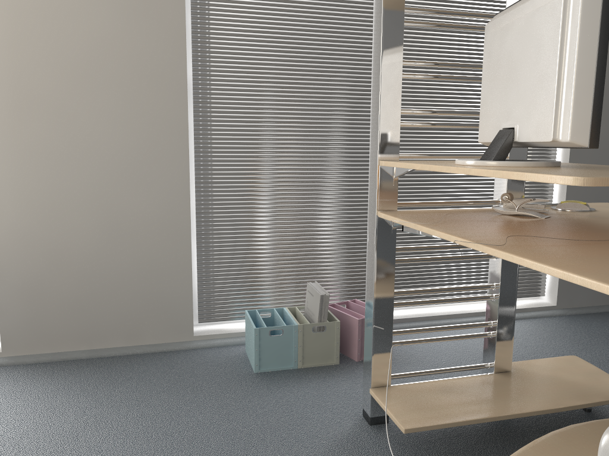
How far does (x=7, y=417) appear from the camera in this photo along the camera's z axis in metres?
1.81

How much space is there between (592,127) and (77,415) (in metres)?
1.78

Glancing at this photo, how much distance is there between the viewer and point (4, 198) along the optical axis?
7.06ft

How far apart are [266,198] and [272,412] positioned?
3.38ft

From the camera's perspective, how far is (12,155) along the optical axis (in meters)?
2.14

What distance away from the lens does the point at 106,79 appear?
218cm

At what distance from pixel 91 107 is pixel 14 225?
58 centimetres

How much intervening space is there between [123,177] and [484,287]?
1527 mm

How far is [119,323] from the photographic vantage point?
2349 millimetres

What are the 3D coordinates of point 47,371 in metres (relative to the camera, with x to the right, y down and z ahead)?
(-1.06, 0.59, 2.18)

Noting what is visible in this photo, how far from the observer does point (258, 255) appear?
2.54 m

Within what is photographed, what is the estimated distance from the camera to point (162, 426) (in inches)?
69.5

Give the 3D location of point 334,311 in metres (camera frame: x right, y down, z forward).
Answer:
(0.14, 0.38, 2.41)

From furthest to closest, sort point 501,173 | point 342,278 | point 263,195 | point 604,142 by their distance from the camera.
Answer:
point 604,142 > point 342,278 > point 263,195 > point 501,173

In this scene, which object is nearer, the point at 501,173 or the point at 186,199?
the point at 501,173

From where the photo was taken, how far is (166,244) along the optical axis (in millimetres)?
2349

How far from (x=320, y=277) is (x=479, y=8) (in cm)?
157

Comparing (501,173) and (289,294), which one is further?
(289,294)

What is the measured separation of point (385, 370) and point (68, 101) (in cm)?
164

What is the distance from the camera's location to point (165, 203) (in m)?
2.32

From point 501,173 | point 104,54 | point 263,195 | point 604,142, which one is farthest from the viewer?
point 604,142

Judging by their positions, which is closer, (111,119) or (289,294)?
(111,119)

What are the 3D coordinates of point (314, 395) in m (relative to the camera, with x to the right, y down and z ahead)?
(0.04, 0.63, 1.99)
